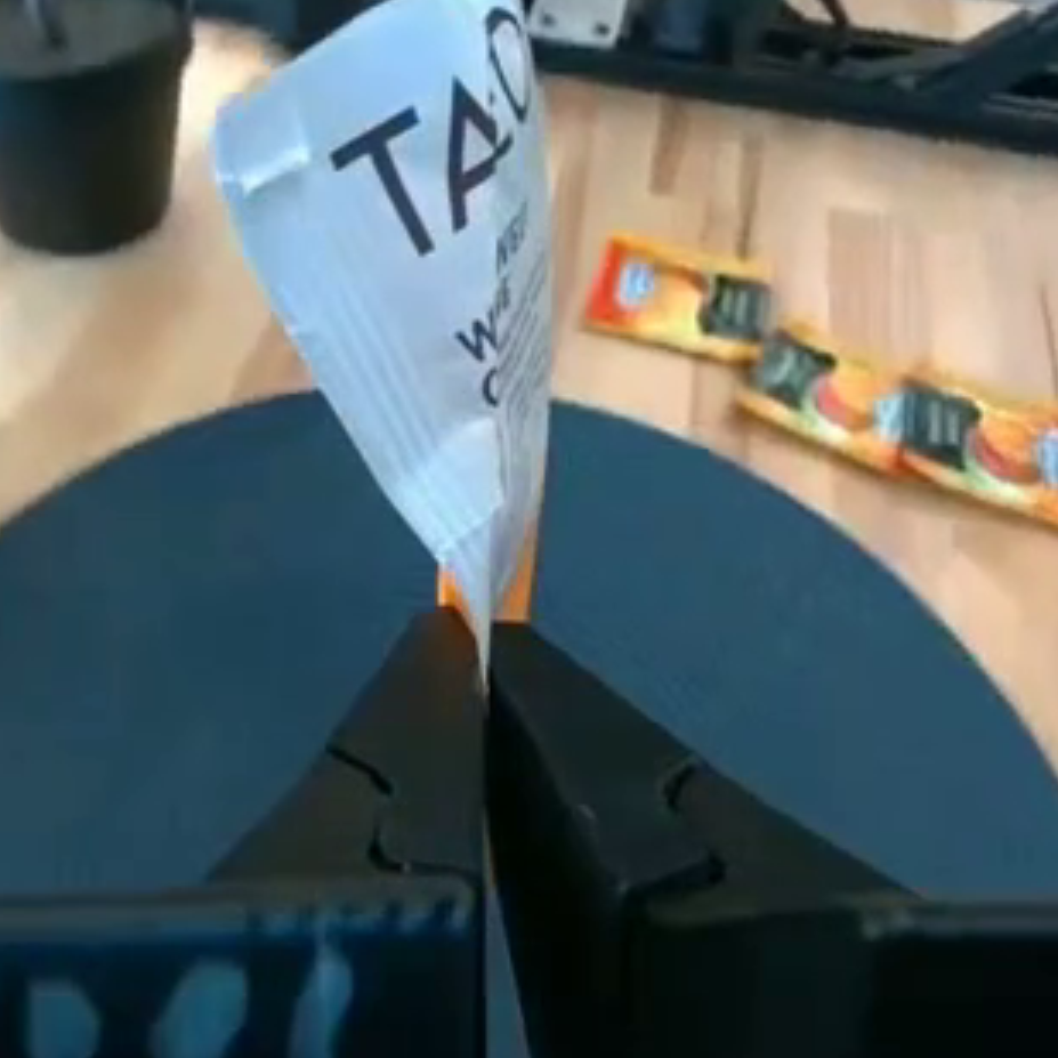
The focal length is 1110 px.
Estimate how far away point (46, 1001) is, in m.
0.04
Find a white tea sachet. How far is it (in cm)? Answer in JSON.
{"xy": [385, 142], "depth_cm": 9.4}
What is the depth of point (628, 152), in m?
0.56
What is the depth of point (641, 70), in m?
0.60
